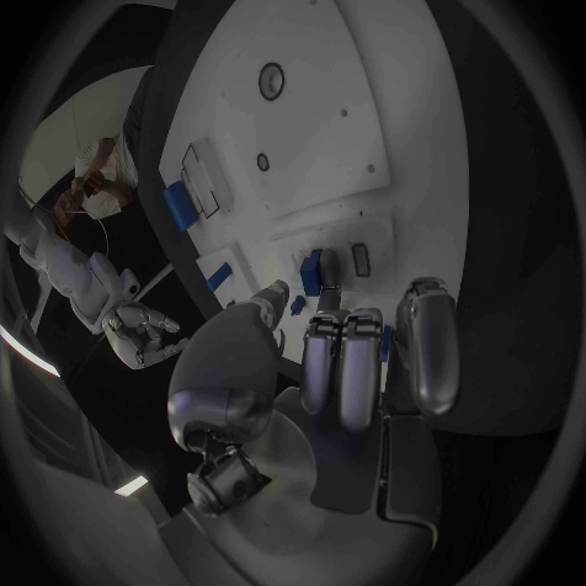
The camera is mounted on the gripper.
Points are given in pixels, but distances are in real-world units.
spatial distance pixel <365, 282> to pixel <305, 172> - 81 mm
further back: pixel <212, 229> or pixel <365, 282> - pixel <212, 229>
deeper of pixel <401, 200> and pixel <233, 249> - pixel <233, 249>
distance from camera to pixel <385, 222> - 94 mm
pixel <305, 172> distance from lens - 106 mm
